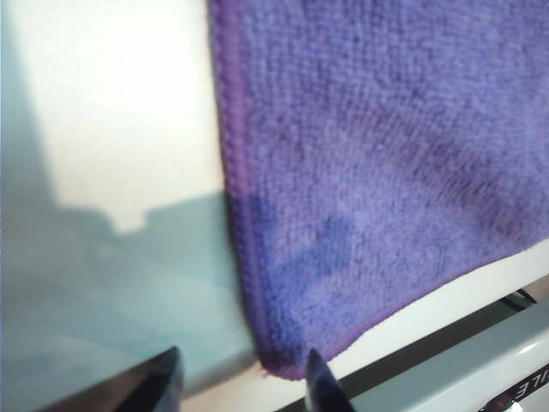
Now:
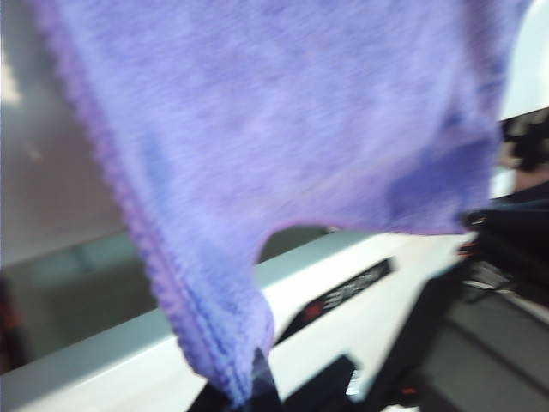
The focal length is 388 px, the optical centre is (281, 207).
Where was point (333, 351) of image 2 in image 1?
out of view
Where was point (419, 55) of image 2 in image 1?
out of view
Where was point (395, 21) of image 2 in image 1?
out of view
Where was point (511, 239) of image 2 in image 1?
out of view
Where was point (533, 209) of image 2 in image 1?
out of view
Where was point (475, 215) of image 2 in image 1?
out of view
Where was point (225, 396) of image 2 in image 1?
on the gripper
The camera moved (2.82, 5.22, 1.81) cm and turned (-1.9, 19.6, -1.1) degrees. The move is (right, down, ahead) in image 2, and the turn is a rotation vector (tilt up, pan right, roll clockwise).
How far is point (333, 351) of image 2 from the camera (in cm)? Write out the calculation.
In image 1: out of view, so can't triangulate
Estimated depth ≈ 36.6 cm
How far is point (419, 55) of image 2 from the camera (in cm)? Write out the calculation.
In image 1: out of view, so can't triangulate
Estimated depth ≈ 21.1 cm
